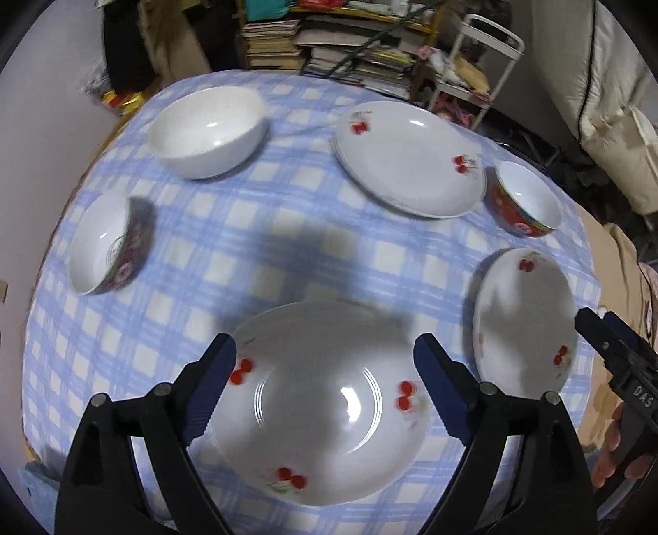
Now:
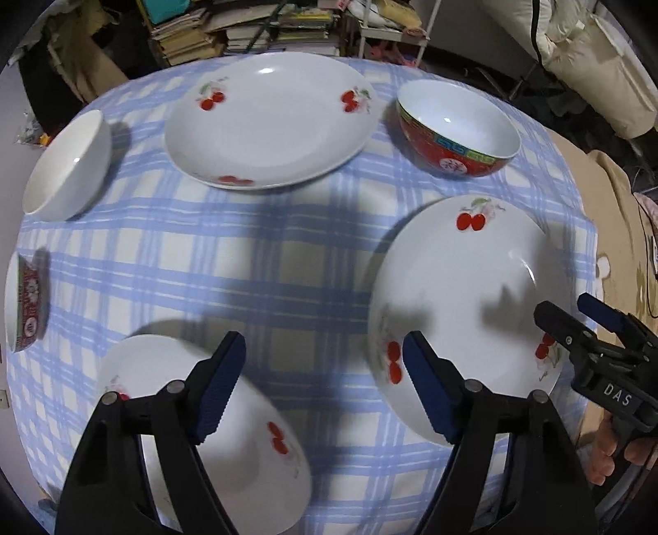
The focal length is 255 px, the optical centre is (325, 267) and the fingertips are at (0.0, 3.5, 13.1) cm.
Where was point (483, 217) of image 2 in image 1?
[533, 263]
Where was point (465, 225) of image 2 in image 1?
[523, 267]
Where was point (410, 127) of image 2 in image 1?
[503, 197]
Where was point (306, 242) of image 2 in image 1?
[439, 258]
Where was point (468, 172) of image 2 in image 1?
[530, 233]
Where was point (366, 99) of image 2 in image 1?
[473, 168]
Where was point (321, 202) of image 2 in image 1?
[447, 234]
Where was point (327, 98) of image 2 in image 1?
[443, 156]
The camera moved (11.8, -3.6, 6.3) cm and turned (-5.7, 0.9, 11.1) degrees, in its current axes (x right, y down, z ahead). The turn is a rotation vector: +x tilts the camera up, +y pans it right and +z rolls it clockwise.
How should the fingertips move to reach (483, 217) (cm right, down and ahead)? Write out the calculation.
In image 1: (533, 263)
Lens distortion: too large to triangulate
Estimated depth ≈ 17.0 cm
Right of the camera ≈ 12.5 cm
Down from the camera ≈ -4.0 cm
From the fingertips = (right, down, depth) − fingertips = (12.5, -4.0, 17.0) − (0.0, 3.5, 13.1) = (12.5, -7.5, 3.9) cm
Between the fingers? no
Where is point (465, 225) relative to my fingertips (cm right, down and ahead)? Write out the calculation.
In image 1: (523, 267)
Lens distortion: too large to triangulate
Estimated depth ≈ 17.4 cm
Right of the camera ≈ 10.8 cm
Down from the camera ≈ -3.3 cm
From the fingertips = (right, down, depth) − fingertips = (10.8, -3.3, 17.4) − (0.0, 3.5, 13.1) = (10.8, -6.8, 4.3) cm
Between the fingers? no
